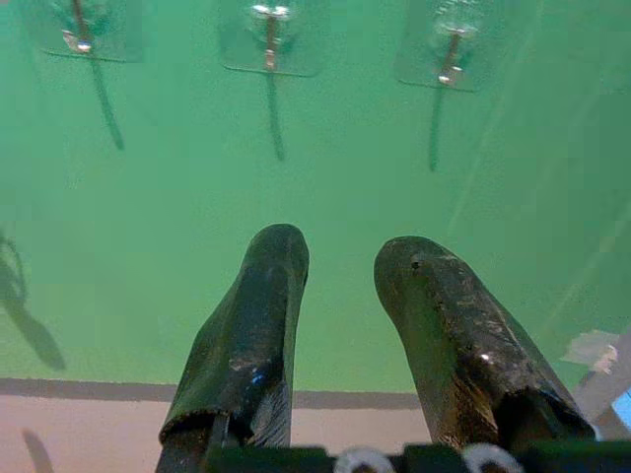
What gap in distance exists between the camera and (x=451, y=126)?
0.229 m

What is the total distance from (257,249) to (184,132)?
0.551ft

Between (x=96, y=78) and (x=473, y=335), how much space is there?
22.1cm

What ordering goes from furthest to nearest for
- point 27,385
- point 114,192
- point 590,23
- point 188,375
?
point 27,385
point 114,192
point 590,23
point 188,375

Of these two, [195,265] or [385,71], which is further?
[195,265]

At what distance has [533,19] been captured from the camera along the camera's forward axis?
0.196 metres

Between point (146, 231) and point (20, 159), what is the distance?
79 millimetres

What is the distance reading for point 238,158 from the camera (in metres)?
0.237

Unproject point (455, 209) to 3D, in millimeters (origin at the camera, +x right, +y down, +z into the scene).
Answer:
(93, -14, 263)

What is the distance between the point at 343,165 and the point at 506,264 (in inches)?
5.85

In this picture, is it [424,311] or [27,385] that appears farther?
[27,385]

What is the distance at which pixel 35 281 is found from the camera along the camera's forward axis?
0.947 feet

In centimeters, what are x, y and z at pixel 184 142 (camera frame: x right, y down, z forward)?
(-7.4, -5.0, 23.0)

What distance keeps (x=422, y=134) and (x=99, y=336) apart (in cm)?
29.3

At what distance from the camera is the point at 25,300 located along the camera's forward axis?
30.0cm

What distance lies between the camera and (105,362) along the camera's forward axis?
349mm

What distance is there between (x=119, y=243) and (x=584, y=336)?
383 mm

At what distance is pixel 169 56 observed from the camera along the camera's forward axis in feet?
0.664

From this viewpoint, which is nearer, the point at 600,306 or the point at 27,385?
the point at 600,306

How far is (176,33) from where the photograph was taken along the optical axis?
19.6cm

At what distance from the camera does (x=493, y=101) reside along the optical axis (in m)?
0.221

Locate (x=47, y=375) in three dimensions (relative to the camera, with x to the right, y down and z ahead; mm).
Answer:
(-240, 131, 361)

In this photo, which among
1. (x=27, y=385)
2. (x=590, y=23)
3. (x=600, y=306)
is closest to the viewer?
(x=590, y=23)
